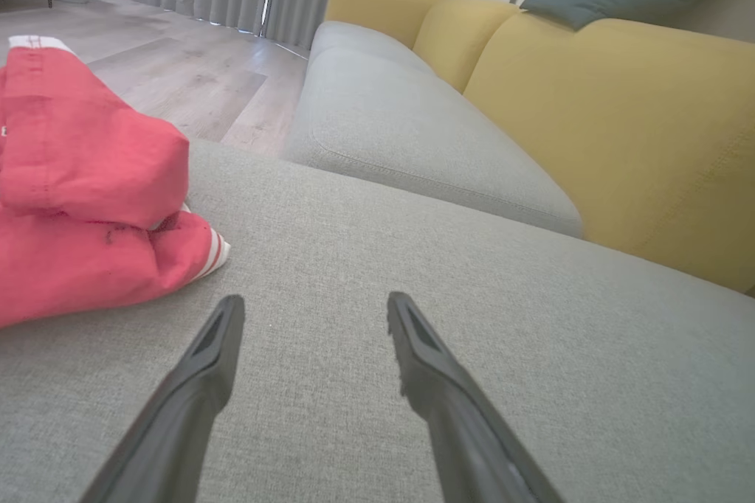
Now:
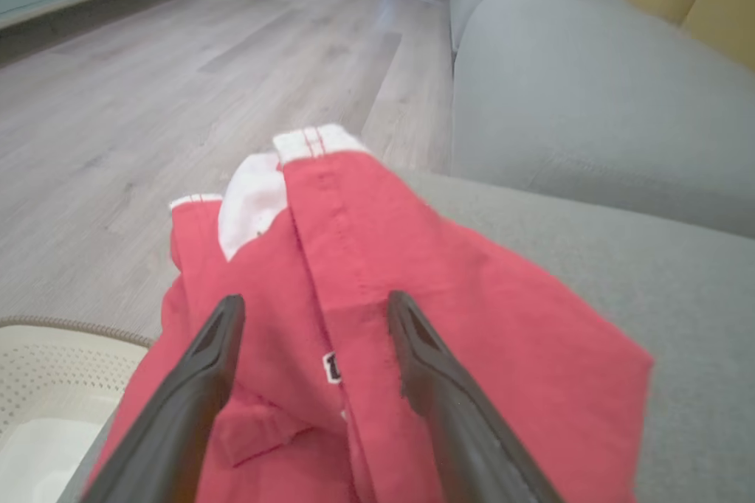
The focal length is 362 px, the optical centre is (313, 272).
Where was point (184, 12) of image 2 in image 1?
[48, 21]
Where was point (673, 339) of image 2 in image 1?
[313, 215]
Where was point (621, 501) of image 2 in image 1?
[142, 182]
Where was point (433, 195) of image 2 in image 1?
[197, 144]
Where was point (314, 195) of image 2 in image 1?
[23, 61]
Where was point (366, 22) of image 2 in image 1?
[236, 61]
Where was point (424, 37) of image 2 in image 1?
[287, 81]
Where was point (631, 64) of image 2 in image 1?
[397, 101]
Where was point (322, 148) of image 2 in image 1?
[39, 45]
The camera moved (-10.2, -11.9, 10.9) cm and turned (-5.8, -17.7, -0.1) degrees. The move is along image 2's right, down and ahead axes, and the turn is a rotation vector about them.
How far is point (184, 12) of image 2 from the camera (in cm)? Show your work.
In image 1: (48, 21)
Lens distortion: too large to triangulate
Estimated depth ≈ 203.5 cm
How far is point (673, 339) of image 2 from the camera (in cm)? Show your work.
In image 1: (313, 215)
Lens distortion: too large to triangulate
Estimated depth ≈ 18.9 cm
